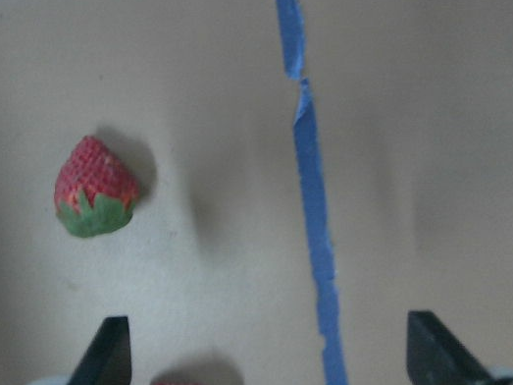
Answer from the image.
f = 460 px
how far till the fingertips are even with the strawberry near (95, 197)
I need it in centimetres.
1.0 cm.
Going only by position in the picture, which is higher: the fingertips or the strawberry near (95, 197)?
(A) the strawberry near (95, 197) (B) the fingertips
A
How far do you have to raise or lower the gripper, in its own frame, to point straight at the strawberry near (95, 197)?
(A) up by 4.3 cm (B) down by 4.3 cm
A
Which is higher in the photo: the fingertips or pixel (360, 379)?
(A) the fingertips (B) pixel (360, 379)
A
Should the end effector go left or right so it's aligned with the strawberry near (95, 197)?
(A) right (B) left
B
